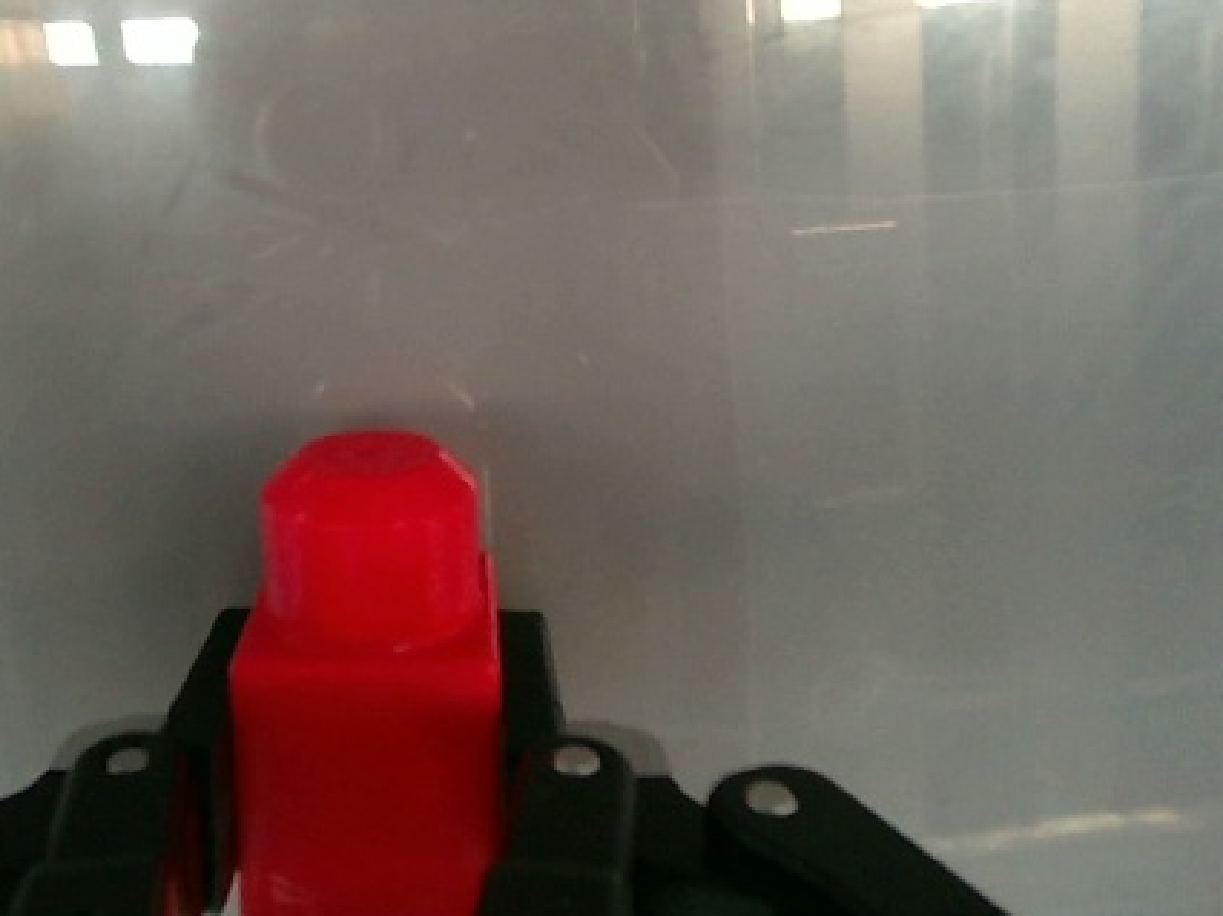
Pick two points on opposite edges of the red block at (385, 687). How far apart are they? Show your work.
True size: about 3.1 cm
Edge pixels: (228, 687), (500, 687)
Size in the image = 500 - 228 = 272 px
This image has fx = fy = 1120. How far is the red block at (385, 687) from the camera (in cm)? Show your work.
Depth = focal length * true size / size in the image = 1120 * 3.1 / 272 = 12.8 cm
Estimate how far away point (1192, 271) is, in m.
0.151
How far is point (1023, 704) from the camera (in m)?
0.165
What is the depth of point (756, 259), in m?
0.152
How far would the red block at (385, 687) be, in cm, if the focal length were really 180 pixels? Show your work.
Depth = focal length * true size / size in the image = 180 * 3.1 / 272 = 2.1 cm
